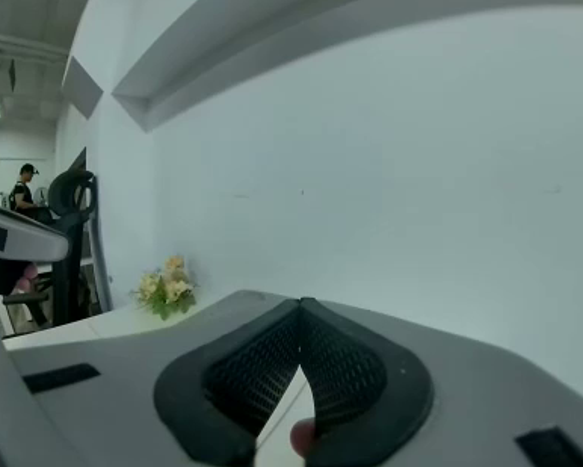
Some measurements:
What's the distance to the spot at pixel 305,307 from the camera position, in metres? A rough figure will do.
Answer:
Approx. 0.11 metres.
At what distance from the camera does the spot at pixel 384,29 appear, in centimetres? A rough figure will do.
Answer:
Approx. 28 centimetres.
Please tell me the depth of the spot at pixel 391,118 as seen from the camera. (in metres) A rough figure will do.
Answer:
Approx. 0.32 metres.
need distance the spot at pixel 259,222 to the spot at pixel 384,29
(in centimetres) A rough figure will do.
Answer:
Approx. 47 centimetres.
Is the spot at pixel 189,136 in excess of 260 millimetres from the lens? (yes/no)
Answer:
Yes.
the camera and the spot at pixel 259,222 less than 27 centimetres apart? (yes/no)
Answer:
No.
